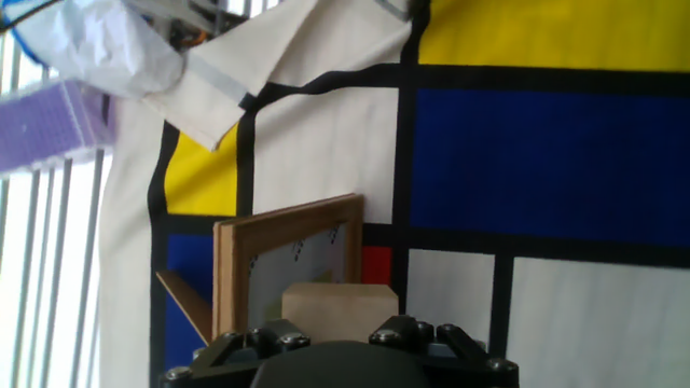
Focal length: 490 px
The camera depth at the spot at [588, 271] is 55.0 cm.
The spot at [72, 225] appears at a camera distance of 60.7 cm.
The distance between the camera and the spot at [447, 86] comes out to 54.7 cm.
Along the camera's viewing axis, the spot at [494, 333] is 56.6 cm out.
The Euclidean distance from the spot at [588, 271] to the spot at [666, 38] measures 26.4 cm.
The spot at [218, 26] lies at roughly 53.2 cm from the camera.
